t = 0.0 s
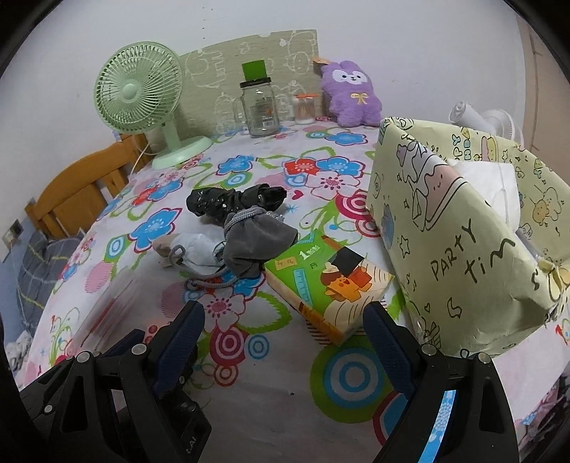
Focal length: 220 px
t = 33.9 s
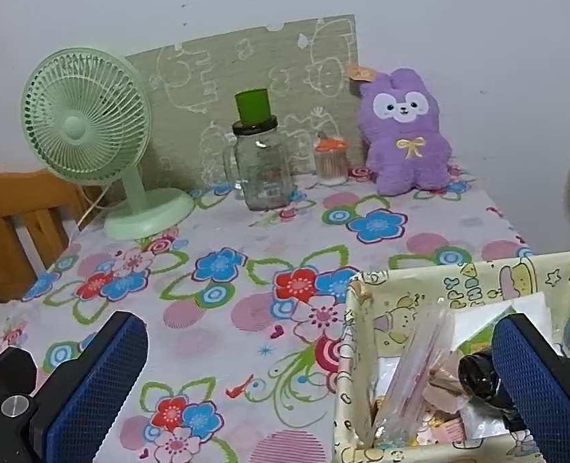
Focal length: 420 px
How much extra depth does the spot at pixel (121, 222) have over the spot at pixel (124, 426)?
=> Around 14.0 inches, I think.
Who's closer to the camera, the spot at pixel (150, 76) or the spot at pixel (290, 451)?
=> That's the spot at pixel (290, 451).
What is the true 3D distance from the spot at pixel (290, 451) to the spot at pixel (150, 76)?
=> approx 26.6 inches
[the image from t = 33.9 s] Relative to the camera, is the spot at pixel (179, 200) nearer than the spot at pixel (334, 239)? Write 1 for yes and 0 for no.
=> 0
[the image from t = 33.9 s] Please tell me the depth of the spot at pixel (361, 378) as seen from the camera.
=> Somewhere near 9.8 inches.
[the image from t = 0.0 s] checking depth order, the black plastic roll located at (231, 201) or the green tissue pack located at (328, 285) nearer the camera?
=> The closer one is the green tissue pack.
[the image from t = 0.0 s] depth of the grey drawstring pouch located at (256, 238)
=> Somewhere near 6.0 inches.
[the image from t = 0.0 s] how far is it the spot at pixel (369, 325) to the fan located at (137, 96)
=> They're about 19.8 inches apart.
